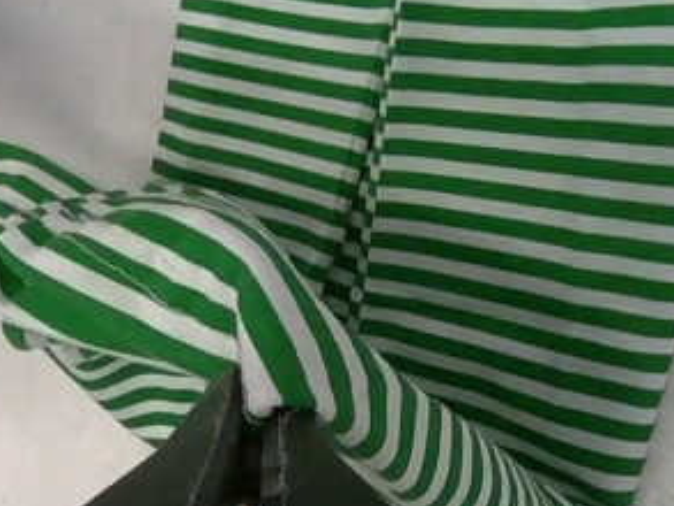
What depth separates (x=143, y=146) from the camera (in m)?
0.345

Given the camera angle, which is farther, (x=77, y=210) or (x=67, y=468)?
(x=67, y=468)

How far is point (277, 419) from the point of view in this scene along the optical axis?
120 millimetres

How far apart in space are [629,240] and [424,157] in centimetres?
6.6

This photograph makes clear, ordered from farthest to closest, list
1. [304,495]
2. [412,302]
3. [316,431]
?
[412,302] > [316,431] > [304,495]

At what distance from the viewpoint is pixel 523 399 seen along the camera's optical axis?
0.850 feet

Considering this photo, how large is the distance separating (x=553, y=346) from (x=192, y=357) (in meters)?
0.128

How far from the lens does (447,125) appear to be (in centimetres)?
27.2

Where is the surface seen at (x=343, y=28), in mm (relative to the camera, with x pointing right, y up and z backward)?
(2, 71, -292)

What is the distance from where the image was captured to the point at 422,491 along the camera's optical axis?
17.6cm

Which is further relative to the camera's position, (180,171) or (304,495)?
(180,171)

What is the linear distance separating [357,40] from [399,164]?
4.3cm

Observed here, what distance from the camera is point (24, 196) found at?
232mm

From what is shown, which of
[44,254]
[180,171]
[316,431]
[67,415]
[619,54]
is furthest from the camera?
[67,415]

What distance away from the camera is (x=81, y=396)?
370 millimetres

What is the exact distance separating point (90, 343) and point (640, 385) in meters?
0.147

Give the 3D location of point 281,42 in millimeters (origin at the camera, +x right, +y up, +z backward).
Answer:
(-19, 70, -305)

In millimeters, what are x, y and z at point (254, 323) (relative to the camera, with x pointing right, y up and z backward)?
(-14, -12, -149)

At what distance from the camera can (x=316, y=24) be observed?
29.7 cm

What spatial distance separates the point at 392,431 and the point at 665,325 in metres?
0.107

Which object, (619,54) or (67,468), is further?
(67,468)

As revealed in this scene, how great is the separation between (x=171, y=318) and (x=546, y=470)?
0.448ft

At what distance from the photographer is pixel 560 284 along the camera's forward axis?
0.255 m
